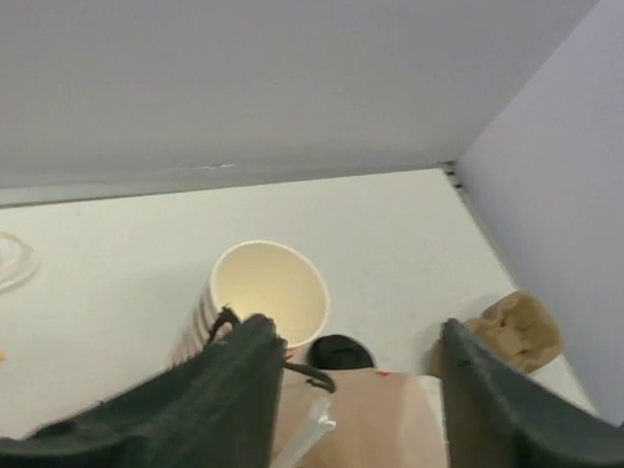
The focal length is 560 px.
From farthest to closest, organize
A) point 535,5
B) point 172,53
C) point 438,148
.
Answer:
point 438,148 > point 535,5 > point 172,53

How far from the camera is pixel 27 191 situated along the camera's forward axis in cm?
65.0

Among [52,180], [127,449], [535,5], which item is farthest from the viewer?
[535,5]

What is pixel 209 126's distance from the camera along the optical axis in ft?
2.265

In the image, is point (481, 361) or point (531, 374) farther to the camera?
point (531, 374)

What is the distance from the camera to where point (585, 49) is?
81.9cm

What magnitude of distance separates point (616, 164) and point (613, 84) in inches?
4.64

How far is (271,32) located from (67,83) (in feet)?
0.672

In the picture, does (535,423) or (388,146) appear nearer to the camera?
(535,423)

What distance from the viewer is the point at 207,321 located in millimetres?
394

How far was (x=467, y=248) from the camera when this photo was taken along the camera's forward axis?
2.945 ft

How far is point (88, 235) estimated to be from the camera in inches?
25.49

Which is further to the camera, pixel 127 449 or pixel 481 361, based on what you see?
pixel 481 361

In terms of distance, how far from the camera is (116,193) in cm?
69.4

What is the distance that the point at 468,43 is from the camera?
2.465ft

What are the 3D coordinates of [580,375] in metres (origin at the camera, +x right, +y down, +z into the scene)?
(0.449, 0.236, 0.877)

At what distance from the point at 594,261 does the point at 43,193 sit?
2.528 ft

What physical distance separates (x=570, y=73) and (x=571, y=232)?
25.0 cm

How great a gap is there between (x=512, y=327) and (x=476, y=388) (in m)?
0.748

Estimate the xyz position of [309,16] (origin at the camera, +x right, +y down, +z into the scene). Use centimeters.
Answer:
(-0.1, -22.8, 60.4)

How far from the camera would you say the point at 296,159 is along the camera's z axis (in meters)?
0.824

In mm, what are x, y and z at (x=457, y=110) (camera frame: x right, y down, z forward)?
(237, -198, 890)

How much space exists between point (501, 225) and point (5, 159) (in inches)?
29.67
